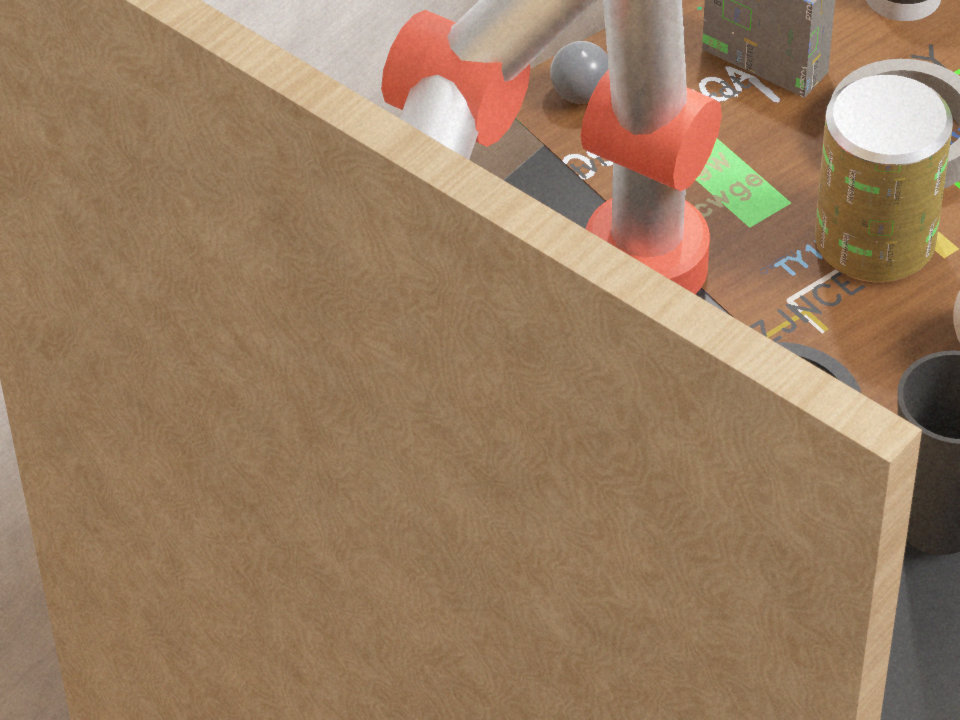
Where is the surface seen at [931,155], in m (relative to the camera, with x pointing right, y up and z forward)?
(0.262, 0.119, 1.799)

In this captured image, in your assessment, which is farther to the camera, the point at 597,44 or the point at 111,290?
the point at 597,44

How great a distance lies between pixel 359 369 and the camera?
1.360 m

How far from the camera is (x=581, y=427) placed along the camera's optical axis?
126.4 centimetres

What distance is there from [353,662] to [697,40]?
0.624m

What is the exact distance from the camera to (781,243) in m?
1.899

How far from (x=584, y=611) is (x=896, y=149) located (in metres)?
0.534

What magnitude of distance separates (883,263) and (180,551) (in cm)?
49.4

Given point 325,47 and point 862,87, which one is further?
point 325,47

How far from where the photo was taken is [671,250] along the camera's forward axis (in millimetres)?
1849

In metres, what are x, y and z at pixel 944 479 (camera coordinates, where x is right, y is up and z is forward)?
(0.252, -0.065, 1.682)

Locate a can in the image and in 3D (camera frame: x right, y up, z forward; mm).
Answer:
(882, 177), at (234, 106, 1803)

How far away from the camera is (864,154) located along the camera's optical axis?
179.7 cm

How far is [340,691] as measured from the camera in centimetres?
158.2

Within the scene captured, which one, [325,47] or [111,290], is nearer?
[111,290]

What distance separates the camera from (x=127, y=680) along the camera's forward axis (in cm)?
177.0

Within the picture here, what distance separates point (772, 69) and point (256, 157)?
73.7 centimetres

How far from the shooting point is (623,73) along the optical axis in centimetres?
172.6
